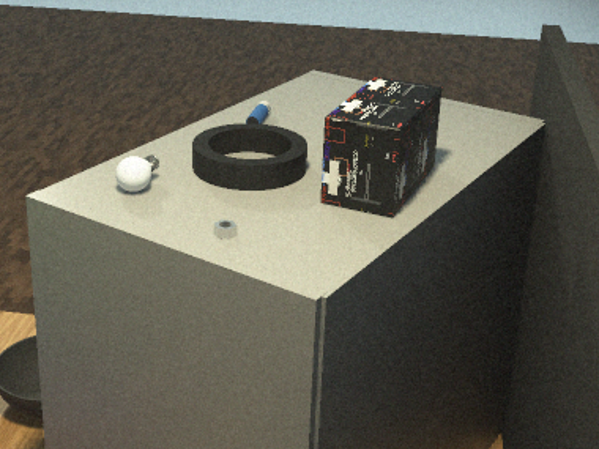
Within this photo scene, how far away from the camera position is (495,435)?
1.182 m

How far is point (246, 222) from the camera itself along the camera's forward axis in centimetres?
78.2

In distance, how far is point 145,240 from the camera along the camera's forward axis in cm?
74.9

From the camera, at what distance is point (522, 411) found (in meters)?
1.033

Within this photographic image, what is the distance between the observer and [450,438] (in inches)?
40.31

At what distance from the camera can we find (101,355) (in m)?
0.829

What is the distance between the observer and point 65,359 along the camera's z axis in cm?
86.0
